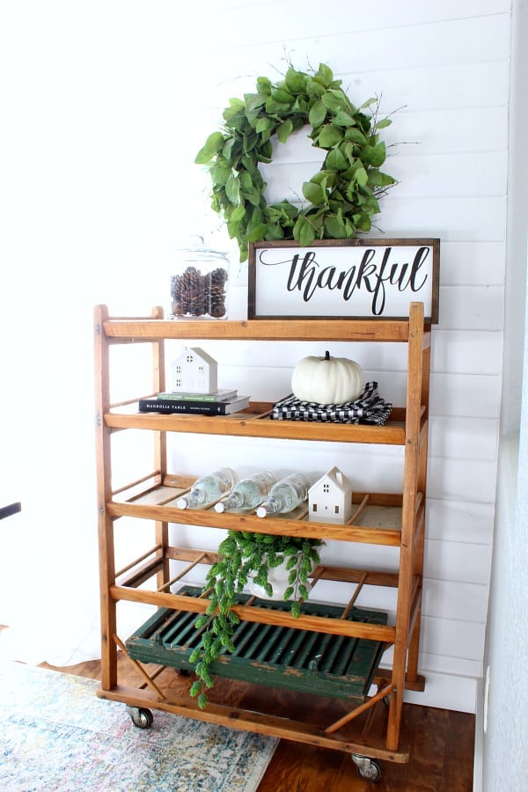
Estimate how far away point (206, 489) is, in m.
2.006
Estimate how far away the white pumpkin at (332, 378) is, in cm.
184.9
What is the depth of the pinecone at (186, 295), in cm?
195.0
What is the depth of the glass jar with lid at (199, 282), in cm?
196.4
